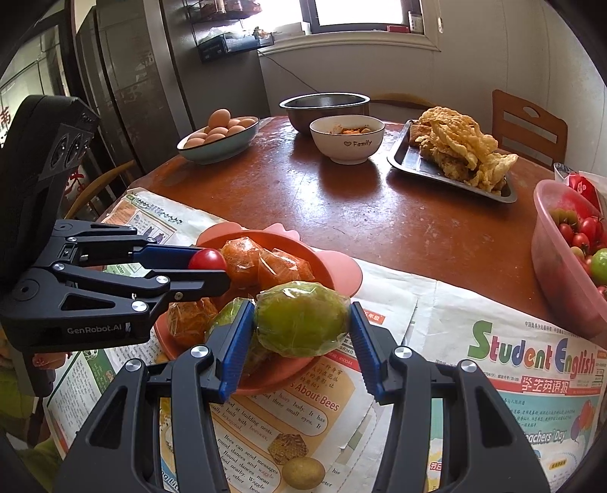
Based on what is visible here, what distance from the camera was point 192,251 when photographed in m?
0.158

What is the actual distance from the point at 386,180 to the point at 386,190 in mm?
27

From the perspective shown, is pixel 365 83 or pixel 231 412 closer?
pixel 231 412

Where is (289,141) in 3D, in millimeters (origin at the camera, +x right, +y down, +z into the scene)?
(-23, -224, 441)

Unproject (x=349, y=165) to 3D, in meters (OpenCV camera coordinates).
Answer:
(0.074, -0.130, 0.333)

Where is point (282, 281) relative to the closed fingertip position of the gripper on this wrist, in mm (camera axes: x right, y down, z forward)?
(-13, -16, 27)

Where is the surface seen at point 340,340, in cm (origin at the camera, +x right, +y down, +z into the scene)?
(2.0, 4.6, 11.0)

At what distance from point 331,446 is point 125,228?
217 millimetres

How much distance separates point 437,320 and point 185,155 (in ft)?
1.571

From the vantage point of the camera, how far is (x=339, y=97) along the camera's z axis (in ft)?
1.513

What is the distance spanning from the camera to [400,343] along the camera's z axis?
0.467 ft

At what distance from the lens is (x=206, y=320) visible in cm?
15.0

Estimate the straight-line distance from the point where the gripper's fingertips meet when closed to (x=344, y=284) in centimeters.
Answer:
4.4

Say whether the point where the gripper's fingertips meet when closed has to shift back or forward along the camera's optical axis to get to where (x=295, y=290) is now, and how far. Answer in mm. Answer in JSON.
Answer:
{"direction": "back", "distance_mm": 19}

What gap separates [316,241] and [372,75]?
107.5 centimetres

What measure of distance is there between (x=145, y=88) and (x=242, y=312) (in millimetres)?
1007

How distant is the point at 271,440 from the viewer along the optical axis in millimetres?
112

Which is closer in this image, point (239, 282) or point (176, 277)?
point (176, 277)

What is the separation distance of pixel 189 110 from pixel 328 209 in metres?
0.809

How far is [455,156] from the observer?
264 millimetres

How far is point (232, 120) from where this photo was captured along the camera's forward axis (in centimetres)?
45.3

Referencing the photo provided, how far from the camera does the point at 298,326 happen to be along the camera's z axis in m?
0.102

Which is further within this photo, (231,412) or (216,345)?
(231,412)

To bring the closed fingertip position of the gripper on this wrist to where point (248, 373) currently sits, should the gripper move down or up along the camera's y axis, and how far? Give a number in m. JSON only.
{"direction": "down", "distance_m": 0.040}

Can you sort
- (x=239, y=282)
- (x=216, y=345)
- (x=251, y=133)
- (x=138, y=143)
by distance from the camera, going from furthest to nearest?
1. (x=138, y=143)
2. (x=251, y=133)
3. (x=239, y=282)
4. (x=216, y=345)

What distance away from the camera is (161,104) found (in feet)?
2.039

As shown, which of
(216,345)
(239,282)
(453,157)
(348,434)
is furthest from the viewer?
(453,157)
